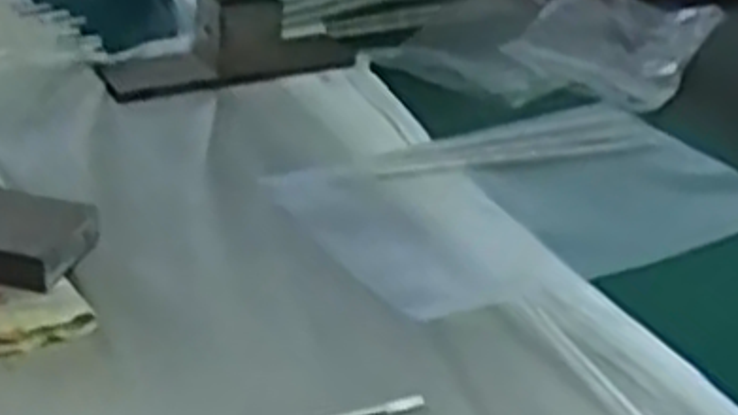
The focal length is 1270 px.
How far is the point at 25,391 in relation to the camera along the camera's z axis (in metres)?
0.66

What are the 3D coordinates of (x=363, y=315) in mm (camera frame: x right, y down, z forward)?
(-3, 63, 741)

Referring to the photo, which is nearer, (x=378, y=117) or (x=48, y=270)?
(x=48, y=270)

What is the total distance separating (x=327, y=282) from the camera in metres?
0.77

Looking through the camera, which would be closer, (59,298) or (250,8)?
(59,298)

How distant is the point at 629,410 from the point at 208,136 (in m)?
0.39

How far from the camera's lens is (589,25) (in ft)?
3.78

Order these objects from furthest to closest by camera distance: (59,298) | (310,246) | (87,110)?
1. (87,110)
2. (310,246)
3. (59,298)

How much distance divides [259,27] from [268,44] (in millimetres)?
18

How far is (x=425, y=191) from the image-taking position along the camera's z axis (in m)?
0.90

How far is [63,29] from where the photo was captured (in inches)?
43.16

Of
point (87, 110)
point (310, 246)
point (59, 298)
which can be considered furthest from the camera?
point (87, 110)

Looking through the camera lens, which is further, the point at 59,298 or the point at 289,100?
the point at 289,100

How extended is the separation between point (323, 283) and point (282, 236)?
5.9cm

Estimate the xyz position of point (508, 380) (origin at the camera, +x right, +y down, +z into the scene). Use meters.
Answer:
(0.077, 0.096, 0.710)

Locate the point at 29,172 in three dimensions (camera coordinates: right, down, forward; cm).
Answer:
(-22.1, -2.3, 81.8)

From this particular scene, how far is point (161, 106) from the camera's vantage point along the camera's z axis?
972 mm

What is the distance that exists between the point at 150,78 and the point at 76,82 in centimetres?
6.1

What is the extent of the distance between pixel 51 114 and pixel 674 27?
0.57m

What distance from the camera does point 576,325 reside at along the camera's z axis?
763 mm

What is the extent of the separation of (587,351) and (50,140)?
1.315 feet

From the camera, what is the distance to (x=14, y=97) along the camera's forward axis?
0.95 metres

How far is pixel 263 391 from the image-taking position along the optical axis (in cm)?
69.3
